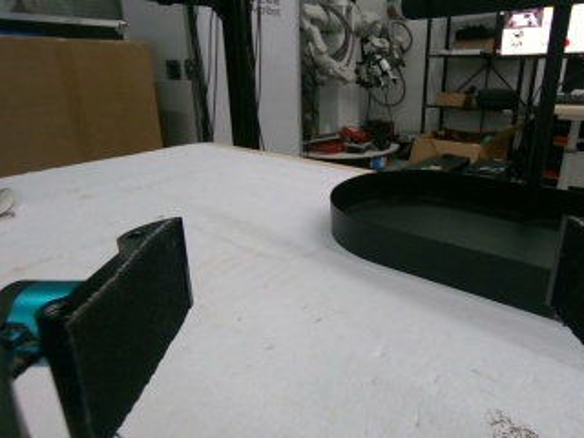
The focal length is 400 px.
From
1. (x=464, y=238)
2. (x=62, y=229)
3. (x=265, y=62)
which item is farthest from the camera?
(x=265, y=62)

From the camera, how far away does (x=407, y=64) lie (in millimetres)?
3283

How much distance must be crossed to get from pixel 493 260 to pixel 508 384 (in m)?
0.074

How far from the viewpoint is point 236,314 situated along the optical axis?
9.12 inches

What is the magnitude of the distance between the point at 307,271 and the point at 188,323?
0.286 feet

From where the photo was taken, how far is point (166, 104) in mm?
2476

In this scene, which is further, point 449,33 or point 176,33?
point 449,33

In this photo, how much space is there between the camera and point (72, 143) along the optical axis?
1.884 meters

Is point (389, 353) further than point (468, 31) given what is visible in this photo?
No

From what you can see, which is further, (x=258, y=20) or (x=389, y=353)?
(x=258, y=20)

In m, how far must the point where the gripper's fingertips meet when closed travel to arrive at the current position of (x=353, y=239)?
0.180

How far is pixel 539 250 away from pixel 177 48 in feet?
7.769

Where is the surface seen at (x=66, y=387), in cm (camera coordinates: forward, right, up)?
(6.1, -3.3, -2.5)

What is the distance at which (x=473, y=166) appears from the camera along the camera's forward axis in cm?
172.9

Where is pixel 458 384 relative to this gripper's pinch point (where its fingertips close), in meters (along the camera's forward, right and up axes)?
(0.059, 0.056, -0.067)

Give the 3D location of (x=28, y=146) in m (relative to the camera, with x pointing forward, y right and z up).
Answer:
(1.787, -1.120, 0.308)

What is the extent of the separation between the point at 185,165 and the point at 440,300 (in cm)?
45.0

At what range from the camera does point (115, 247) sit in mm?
329

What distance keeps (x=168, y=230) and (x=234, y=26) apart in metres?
1.434

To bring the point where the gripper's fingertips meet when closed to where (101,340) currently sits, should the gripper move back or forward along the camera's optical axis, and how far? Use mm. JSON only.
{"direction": "back", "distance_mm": 45}

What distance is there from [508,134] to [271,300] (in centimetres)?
255.8

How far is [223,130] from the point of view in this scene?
1915 millimetres

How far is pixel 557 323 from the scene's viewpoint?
7.97 inches

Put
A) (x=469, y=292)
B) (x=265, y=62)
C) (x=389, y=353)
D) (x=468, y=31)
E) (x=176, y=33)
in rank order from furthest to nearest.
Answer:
(x=468, y=31)
(x=265, y=62)
(x=176, y=33)
(x=469, y=292)
(x=389, y=353)

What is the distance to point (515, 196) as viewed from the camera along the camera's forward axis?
1.109ft

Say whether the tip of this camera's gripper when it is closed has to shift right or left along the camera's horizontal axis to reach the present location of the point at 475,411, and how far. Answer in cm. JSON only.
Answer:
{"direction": "right", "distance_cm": 5.7}

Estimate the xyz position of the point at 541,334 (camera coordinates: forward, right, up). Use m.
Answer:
(0.196, 0.130, -0.061)
